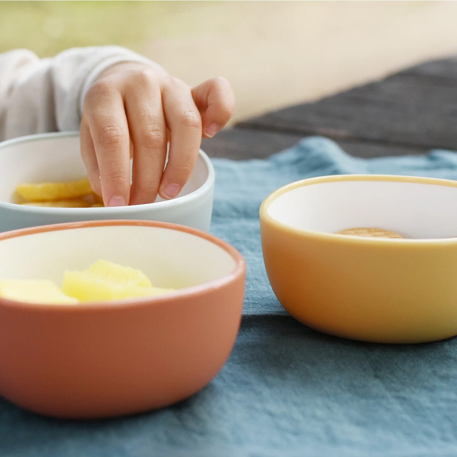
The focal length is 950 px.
Between the round cracker at (370, 232) and the yellow pineapple chunk at (109, 283), the one that comes first in depth is the yellow pineapple chunk.
Along its longest axis, the yellow pineapple chunk at (109, 283) measures 48 mm.
